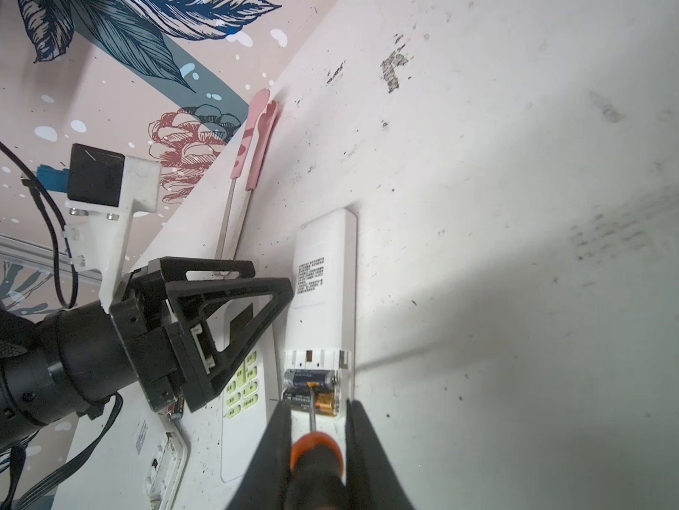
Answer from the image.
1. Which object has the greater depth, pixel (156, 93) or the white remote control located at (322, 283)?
pixel (156, 93)
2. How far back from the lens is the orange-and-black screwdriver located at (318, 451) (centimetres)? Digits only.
7.1
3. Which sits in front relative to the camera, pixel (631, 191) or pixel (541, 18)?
pixel (631, 191)
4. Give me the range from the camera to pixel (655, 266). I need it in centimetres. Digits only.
10.7
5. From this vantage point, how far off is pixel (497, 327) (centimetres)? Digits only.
13.2
